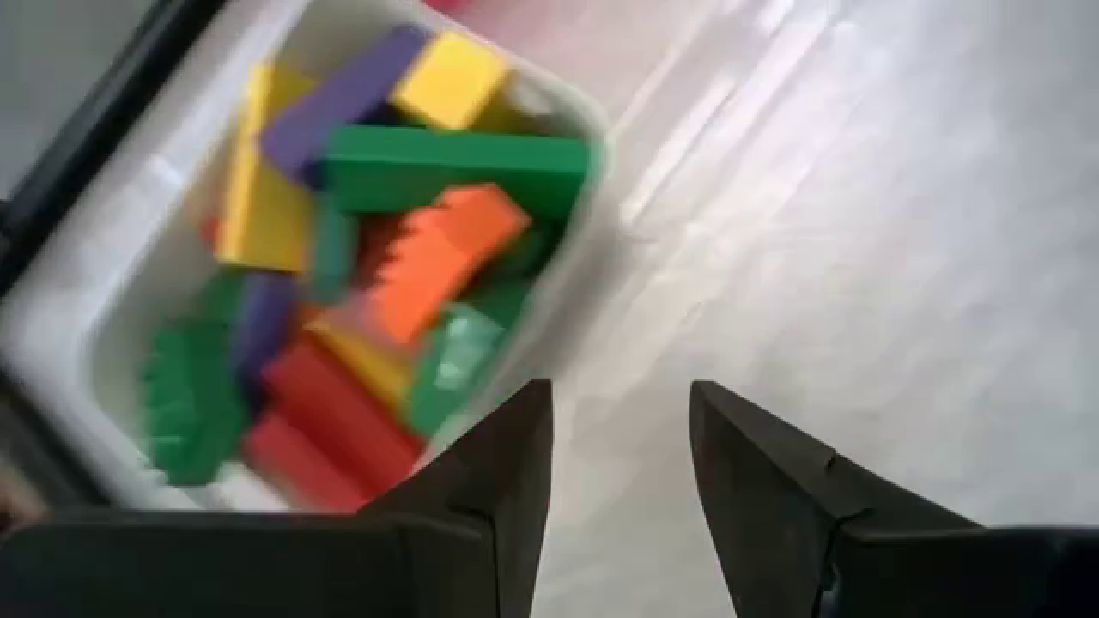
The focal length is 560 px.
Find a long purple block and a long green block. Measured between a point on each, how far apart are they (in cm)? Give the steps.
Long purple block: pixel (346, 102), depth ≈ 19.8 cm
Long green block: pixel (390, 163), depth ≈ 17.8 cm
Difference across the image ≈ 3.5 cm
Depth difference = 19.8 - 17.8 = 2.0 cm
Distance = √(difference across the image² + depth difference²) = √(3.5² + 2.0²) = 4.0 cm
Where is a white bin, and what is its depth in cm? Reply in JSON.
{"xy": [162, 266], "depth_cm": 22.0}
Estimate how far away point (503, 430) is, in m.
0.082
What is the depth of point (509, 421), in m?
0.086
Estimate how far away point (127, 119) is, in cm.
32.2
